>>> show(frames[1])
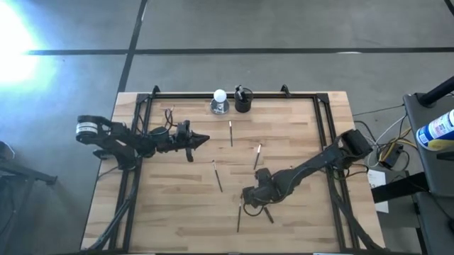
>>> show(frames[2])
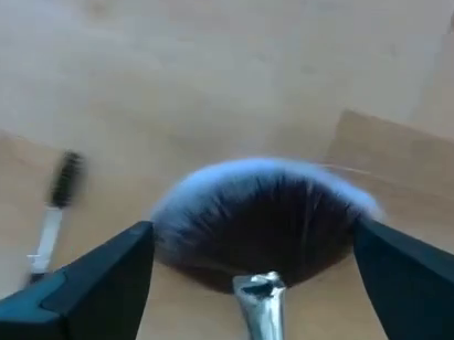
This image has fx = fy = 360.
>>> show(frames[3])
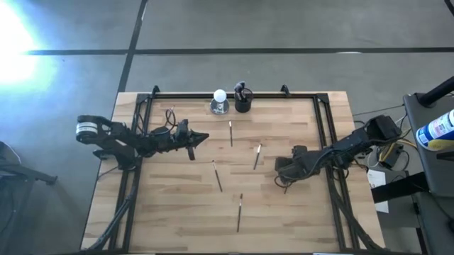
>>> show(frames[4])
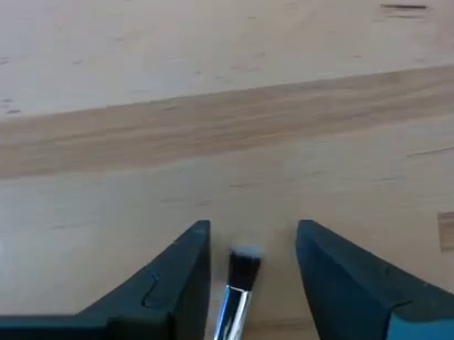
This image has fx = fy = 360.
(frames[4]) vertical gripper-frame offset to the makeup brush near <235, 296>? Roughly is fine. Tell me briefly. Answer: Approximately 20 millimetres down.
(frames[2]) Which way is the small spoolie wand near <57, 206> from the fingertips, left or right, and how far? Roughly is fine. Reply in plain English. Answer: Roughly 79 millimetres to the left for the small spoolie wand near <57, 206>.
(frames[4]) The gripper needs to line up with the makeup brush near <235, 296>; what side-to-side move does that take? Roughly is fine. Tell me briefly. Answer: 8 millimetres to the left, roughly.
